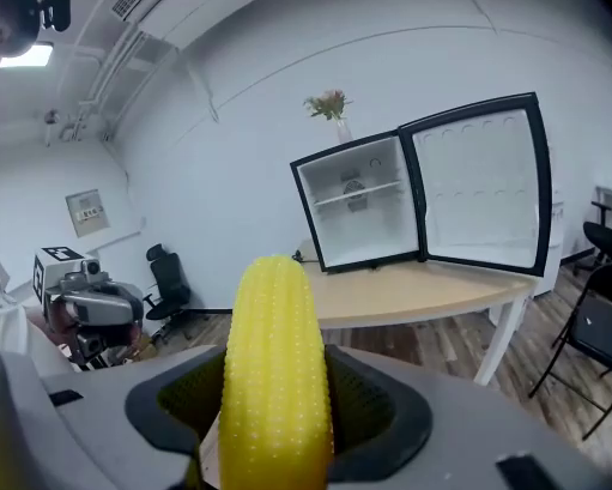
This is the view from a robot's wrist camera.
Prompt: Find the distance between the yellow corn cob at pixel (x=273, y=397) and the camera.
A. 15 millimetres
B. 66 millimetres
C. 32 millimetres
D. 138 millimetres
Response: B.

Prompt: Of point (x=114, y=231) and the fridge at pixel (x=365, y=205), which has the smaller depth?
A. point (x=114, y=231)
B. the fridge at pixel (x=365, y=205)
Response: B.

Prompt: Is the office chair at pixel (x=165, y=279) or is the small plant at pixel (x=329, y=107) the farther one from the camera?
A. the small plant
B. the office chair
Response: B.

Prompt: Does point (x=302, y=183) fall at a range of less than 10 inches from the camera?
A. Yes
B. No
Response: B.

